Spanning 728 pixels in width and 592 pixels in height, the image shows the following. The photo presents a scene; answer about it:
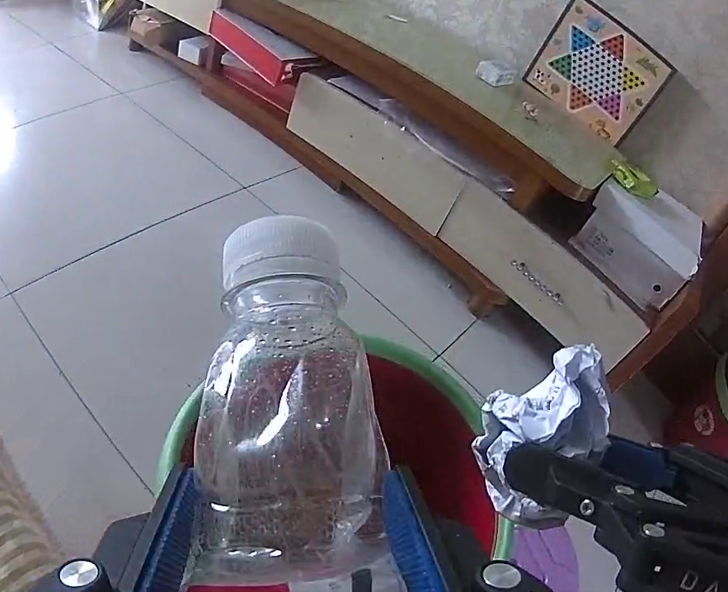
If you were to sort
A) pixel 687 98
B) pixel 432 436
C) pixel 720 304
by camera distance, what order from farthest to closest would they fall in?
pixel 720 304, pixel 687 98, pixel 432 436

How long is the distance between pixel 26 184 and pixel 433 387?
106.9 centimetres

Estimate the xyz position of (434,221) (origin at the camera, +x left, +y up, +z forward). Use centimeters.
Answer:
(-15.9, 16.7, 111.7)

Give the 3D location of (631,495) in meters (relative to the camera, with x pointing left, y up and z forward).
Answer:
(-0.087, -0.059, 0.136)

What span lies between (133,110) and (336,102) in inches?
24.55

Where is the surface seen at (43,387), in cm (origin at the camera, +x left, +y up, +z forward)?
(51.1, -13.8, 68.5)

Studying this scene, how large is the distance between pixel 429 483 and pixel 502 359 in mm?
705

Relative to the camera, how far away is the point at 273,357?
4.82 inches

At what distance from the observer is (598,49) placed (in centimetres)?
103.4

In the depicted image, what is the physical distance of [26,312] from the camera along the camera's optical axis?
2.498 ft

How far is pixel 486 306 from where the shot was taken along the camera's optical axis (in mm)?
1113

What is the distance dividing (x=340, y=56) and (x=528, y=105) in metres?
0.429

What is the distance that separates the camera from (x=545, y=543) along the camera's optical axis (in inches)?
21.75

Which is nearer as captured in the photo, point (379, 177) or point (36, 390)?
point (36, 390)

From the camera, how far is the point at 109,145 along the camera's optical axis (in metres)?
1.150

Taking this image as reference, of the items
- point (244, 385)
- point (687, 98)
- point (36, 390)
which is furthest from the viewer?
point (687, 98)

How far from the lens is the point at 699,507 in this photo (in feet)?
0.410

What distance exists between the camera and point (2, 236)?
2.796 ft

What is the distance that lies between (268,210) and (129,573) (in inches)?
44.14

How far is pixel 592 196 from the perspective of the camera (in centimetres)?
93.9

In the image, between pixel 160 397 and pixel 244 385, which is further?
pixel 160 397

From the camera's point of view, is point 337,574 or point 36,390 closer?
point 337,574

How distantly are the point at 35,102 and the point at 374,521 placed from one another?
1.597m
